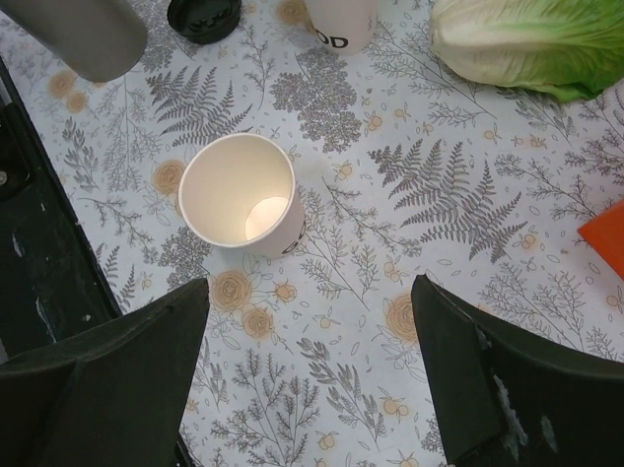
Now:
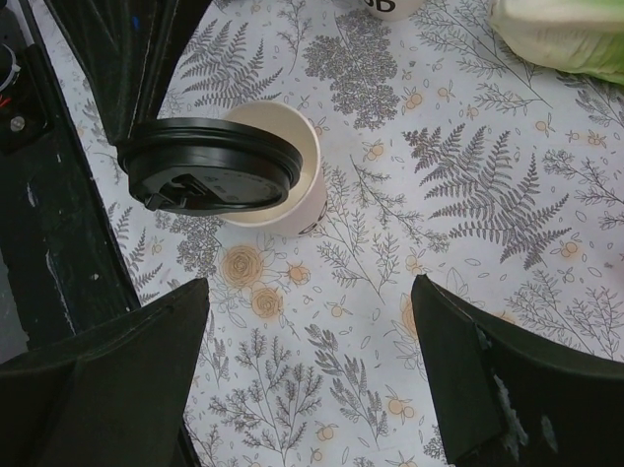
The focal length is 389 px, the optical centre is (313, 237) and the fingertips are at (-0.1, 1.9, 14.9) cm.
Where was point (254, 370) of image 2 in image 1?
[252, 389]
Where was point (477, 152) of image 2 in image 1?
[436, 163]
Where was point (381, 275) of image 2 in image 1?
[362, 284]
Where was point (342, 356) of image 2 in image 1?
[335, 364]
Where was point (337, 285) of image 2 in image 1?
[323, 298]
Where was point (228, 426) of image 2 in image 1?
[231, 448]
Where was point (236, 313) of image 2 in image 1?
[229, 336]
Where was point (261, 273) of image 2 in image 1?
[250, 295]
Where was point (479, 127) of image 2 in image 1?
[435, 141]
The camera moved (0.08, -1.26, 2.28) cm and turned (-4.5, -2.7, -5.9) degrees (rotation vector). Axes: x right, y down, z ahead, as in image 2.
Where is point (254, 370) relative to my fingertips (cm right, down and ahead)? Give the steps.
In image 1: (252, 389)
Lens distortion: small
Without the rotation = (252, 389) rotated by (4.5, 2.7, 5.9) degrees = (259, 348)
Parallax in y = 348 - 370 = -22 px
Pixels from centre = 348 - 237 = 111 px
Depth = (focal length · move down - pixels from centre · move ahead) / parallax = (389 · (-1.26) - 111 · 2.28) / (-22) = (-490.14 - 253.08) / (-22) = -743.22 / (-22) = 33.8 cm
Right of the camera = (x - centre x) · depth / focal length = (254 - 313) · 33.8 / 389 = -5.1 cm
Down from the camera = (y - centre y) · depth / focal length = (370 - 237) · 33.8 / 389 = 11.6 cm
Offset = (right, down, depth) - fingertips = (-5.1, 11.6, 33.8) - (-0.1, 1.9, 14.9) = (-5.0, 9.7, 18.9) cm
Is that point where the fingertips would close? no
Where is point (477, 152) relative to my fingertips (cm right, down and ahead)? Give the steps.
In image 1: (436, 163)
Lens distortion: small
Without the rotation = (436, 163) rotated by (4.5, 2.7, 5.9) degrees = (468, 144)
Parallax in x = 468 - 477 = -9 px, too small to triangulate
Depth ≈ 33.5 cm
Right of the camera = (x - centre x) · depth / focal length = (477 - 313) · 33.5 / 389 = 14.1 cm
Down from the camera = (y - centre y) · depth / focal length = (152 - 237) · 33.5 / 389 = -7.3 cm
Offset = (right, down, depth) - fingertips = (14.1, -7.3, 33.5) - (-0.1, 1.9, 14.9) = (14.2, -9.2, 18.6) cm
Is that point where the fingertips would close? no
